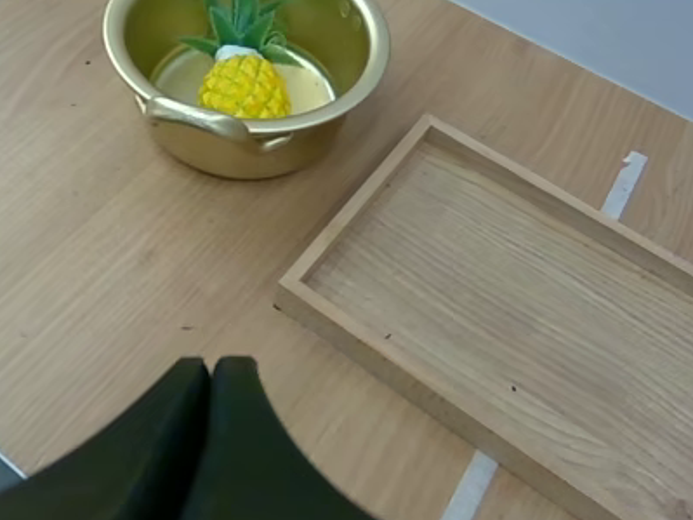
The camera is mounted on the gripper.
> Guess how far the spot at pixel (28,61) is from the lens.
A. 429 mm B. 245 mm C. 750 mm D. 1313 mm
A
> Depth of the spot at pixel (146,110) from the viewer?
A. 1624 mm B. 561 mm C. 954 mm D. 330 mm
D
> From the camera's point of view, is the spot at pixel (296,204) or the spot at pixel (244,409) farther away?
A. the spot at pixel (296,204) B. the spot at pixel (244,409)
A
> Can you measure the spot at pixel (296,204) to the spot at pixel (244,409)?
A. 314 mm B. 208 mm C. 476 mm D. 137 mm
A
> Depth to the spot at pixel (85,65), please.
A. 436 mm B. 672 mm
A
